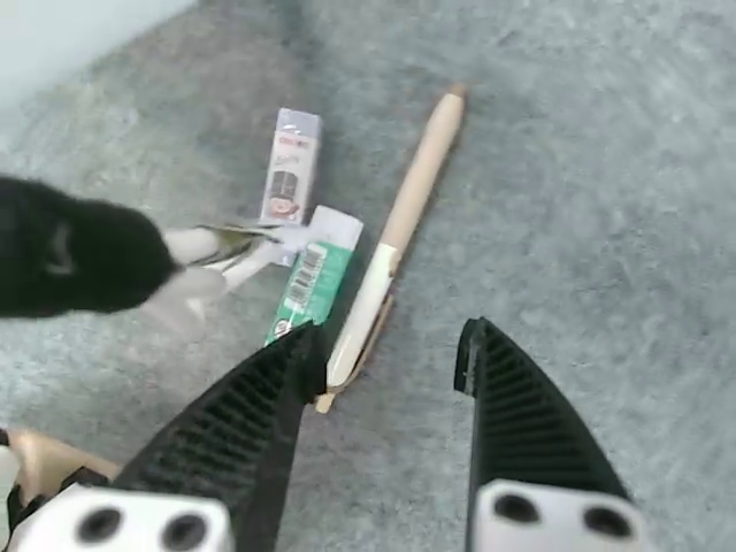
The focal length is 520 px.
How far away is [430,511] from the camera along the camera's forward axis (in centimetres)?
22.1

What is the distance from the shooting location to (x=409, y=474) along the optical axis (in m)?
0.220

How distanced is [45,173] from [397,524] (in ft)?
0.692

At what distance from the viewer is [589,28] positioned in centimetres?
19.3

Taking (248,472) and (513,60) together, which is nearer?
(248,472)

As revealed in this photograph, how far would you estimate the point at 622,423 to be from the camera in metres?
0.208

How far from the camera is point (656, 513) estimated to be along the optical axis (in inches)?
8.30

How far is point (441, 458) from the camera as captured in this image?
8.60 inches

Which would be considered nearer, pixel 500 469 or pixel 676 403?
pixel 500 469

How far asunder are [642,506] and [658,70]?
16.9cm

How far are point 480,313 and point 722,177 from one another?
101mm

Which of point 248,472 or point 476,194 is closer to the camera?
point 248,472

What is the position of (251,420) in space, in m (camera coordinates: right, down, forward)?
(-0.021, 0.028, 0.100)

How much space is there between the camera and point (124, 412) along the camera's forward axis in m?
0.230

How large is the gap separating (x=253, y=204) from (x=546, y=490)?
166mm

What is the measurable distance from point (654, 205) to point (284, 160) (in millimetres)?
140

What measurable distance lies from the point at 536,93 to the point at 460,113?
2.9 cm

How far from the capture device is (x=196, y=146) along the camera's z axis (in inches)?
8.46

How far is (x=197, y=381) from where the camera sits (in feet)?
0.736

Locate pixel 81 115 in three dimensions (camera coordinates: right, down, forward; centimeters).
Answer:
(-11.7, -6.5, 21.9)

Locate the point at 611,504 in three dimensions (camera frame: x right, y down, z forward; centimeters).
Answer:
(3.6, 3.4, 7.6)
